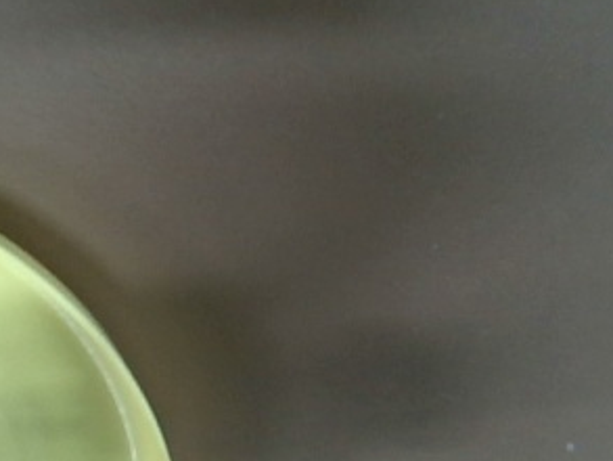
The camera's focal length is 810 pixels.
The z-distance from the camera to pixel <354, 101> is eighteen centimetres.
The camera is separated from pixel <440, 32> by seventeen centimetres.
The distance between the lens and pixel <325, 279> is nineteen centimetres.
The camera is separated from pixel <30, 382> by twenty centimetres.
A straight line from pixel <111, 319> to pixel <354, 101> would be eight centimetres long.
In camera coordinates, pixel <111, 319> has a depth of nineteen centimetres.
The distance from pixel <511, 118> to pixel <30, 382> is thirteen centimetres.
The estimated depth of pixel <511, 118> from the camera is eighteen centimetres.
